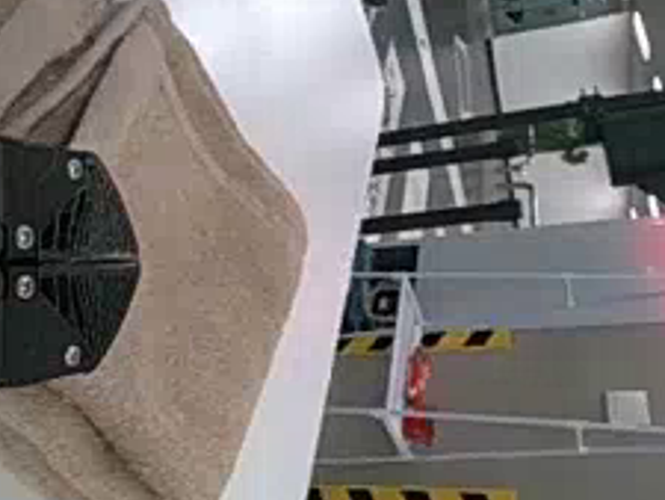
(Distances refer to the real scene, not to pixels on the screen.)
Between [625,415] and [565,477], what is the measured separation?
11.37 inches

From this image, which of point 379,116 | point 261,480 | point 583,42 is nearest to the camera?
point 261,480

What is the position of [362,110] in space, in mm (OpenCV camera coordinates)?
(32, -149, 690)

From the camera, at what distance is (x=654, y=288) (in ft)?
7.469

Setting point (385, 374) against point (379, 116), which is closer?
point (379, 116)

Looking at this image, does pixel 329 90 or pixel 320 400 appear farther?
pixel 329 90

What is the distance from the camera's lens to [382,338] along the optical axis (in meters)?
2.564

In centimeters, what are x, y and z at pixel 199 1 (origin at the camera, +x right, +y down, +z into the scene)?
(-8.0, -15.1, 39.3)

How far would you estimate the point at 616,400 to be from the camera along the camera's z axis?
2069mm

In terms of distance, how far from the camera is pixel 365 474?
215.9cm

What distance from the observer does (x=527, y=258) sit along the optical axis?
2.586 m

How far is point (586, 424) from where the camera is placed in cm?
174.7

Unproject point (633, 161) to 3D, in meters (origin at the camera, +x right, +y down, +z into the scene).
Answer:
(0.913, -0.269, 1.911)

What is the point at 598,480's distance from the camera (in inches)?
75.39

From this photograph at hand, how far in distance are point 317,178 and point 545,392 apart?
1885 mm

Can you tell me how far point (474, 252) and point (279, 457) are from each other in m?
2.363

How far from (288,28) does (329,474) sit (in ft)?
6.365

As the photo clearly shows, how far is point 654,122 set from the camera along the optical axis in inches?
74.21

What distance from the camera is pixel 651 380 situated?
2085mm

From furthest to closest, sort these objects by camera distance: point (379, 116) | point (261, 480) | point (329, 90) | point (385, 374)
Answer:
point (385, 374) → point (379, 116) → point (329, 90) → point (261, 480)

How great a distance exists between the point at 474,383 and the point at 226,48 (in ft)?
6.760

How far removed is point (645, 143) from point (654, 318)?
2.234 ft

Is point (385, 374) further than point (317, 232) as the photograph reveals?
Yes
